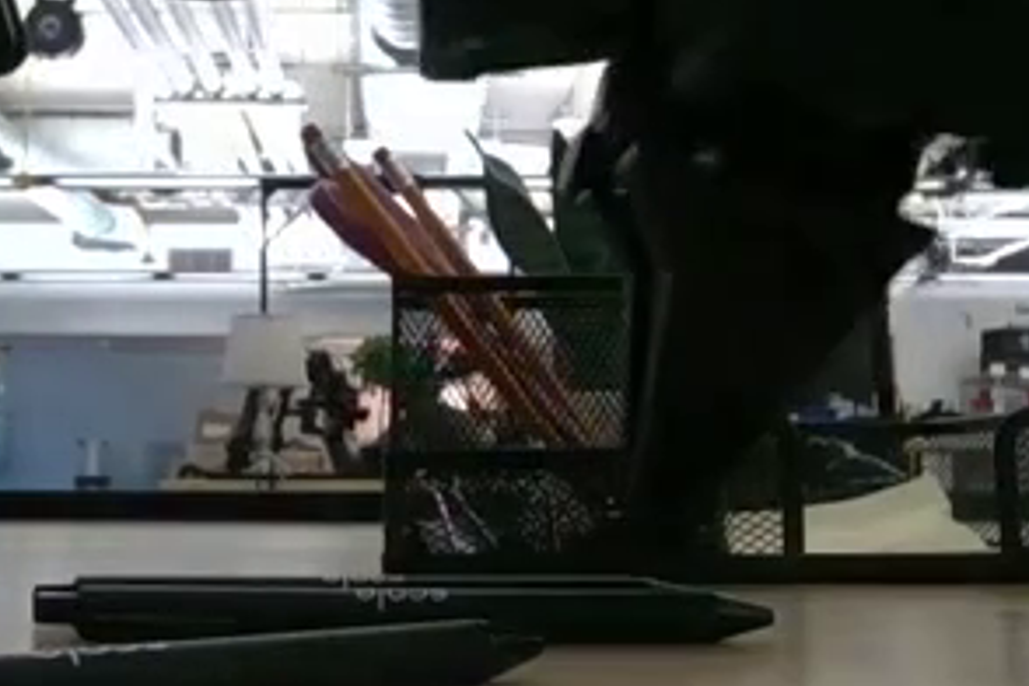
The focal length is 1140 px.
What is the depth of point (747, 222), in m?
0.23
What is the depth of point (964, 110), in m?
0.16
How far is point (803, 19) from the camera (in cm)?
15.9
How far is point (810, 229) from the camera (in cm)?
21.8
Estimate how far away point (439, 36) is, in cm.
23.1
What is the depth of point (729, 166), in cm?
21.0
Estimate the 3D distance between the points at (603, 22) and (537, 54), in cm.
2.5
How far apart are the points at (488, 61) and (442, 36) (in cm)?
3.5
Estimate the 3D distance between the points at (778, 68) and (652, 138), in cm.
11.1
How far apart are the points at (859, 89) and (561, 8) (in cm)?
8.3
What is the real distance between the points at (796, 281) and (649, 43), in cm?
5.8
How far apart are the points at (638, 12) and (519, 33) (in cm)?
2.5
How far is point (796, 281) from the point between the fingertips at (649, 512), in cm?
6.0
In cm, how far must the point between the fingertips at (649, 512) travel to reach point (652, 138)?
8.8
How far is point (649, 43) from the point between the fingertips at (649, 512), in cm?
10.1
